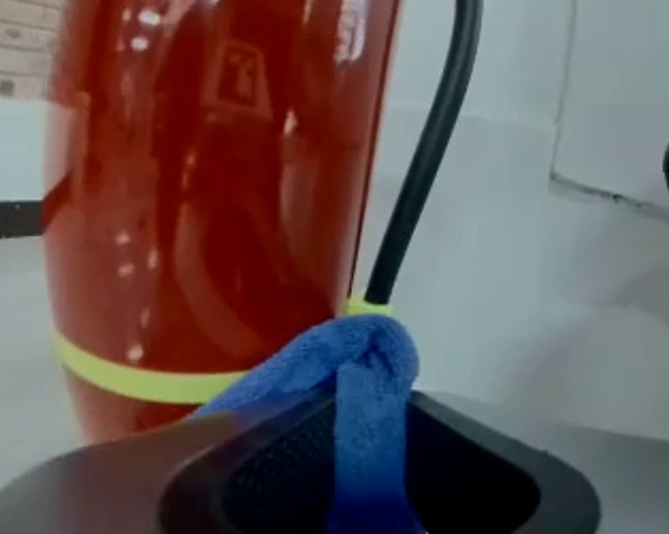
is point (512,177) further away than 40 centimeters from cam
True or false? false
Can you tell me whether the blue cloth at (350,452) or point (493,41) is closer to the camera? the blue cloth at (350,452)
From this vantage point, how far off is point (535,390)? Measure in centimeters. 21.1 centimeters
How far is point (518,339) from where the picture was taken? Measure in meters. 0.216 meters
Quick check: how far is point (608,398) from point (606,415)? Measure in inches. 0.6 inches
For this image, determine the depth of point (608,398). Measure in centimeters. 17.9 centimeters
